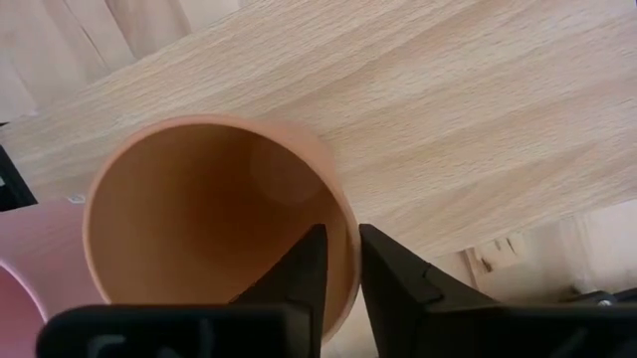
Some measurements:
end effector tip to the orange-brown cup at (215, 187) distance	9 centimetres.
